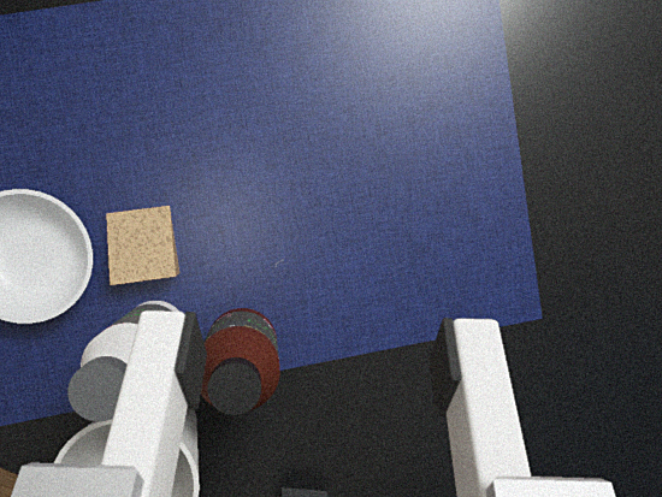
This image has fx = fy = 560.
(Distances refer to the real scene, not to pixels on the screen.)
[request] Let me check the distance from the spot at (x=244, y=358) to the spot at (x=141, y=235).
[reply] 13.8 cm
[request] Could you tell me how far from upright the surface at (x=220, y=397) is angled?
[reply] 90°
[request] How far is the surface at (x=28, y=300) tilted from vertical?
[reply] 44°
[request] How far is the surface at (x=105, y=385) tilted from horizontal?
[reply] 0°
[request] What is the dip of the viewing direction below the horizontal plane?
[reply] 82°
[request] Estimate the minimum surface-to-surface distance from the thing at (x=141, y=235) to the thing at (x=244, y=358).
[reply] 4.4 cm
